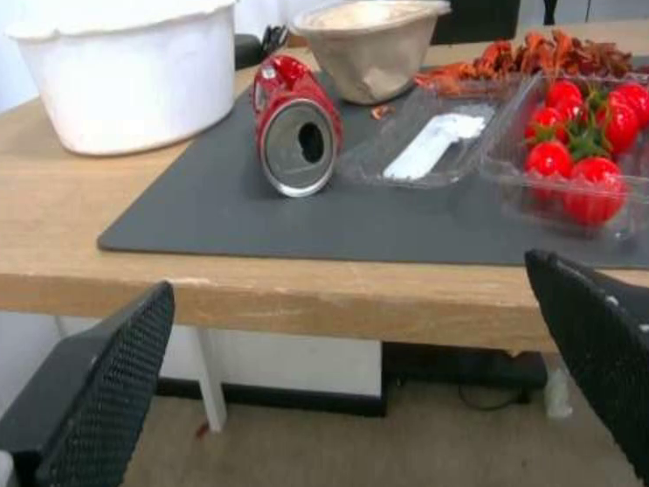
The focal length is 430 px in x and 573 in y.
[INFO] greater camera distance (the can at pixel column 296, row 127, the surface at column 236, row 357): surface at column 236, row 357
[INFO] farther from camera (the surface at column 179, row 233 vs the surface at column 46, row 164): surface at column 46, row 164
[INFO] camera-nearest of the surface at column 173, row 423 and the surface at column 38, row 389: surface at column 38, row 389
